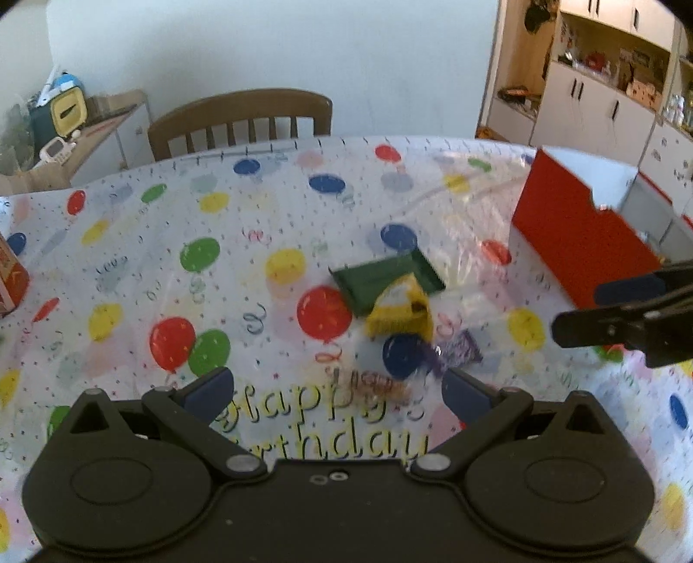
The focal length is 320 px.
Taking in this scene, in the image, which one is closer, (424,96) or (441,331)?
(441,331)

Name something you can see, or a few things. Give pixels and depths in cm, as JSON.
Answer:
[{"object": "balloon tablecloth", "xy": [269, 208], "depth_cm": 34.5}]

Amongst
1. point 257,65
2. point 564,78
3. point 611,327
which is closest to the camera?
point 611,327

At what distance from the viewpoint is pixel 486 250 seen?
310 millimetres

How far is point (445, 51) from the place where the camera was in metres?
0.879

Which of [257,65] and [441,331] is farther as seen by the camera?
[257,65]

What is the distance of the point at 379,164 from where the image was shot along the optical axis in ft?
1.379

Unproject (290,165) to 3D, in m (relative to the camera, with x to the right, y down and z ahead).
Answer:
(-0.068, -0.177, 0.412)

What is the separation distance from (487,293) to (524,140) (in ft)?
8.643

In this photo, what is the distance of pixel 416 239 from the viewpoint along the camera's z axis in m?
0.316

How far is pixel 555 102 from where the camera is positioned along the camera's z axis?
163.4cm

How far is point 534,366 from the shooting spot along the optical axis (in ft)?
0.723

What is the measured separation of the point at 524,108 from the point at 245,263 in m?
2.793

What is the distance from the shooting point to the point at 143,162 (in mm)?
776

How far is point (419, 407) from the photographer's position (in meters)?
0.202

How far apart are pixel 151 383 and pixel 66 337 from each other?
12.0cm

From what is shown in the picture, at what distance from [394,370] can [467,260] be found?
14.6 cm

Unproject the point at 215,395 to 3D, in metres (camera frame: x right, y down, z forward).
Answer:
(-0.049, 0.039, 0.116)
